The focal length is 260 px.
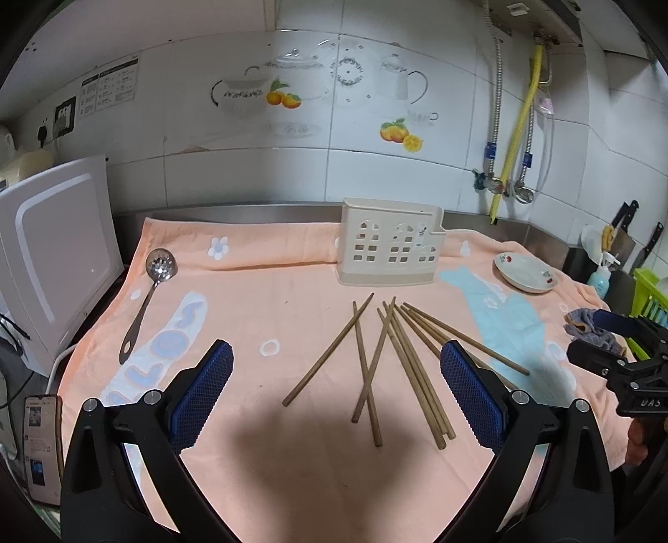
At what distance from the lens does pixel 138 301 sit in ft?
1.10

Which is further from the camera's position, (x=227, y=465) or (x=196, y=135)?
(x=196, y=135)

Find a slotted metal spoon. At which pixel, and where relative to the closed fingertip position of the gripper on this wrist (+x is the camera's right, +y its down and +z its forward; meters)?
(148,293), offset (-0.329, 0.005, 0.231)

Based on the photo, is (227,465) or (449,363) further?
(227,465)

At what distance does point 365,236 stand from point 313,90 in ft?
0.96

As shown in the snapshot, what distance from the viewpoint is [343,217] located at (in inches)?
16.57

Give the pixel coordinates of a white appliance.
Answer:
(54, 259)

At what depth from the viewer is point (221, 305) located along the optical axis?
36.6cm

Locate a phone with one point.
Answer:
(42, 447)

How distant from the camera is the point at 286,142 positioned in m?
0.43

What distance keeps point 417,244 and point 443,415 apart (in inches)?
11.42

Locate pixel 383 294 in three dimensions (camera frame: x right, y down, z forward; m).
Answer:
(0.081, 0.042, 0.437)

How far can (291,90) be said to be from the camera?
0.38 meters

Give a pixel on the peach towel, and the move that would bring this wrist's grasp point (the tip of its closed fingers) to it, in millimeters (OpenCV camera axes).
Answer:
[292,318], offset (-62, 33, 229)

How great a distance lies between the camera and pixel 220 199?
45.4 centimetres

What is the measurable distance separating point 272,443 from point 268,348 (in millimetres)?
128

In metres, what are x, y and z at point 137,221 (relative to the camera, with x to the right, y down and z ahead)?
(-0.402, -0.098, 0.398)

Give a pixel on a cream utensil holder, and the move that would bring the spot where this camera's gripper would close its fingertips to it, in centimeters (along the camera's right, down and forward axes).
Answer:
(390, 244), offset (9.2, -7.7, 29.5)

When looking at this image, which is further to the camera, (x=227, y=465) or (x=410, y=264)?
(x=410, y=264)

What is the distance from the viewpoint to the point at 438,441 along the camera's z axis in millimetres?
199

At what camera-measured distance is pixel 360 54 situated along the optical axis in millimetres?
365

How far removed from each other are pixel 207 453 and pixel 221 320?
198 mm
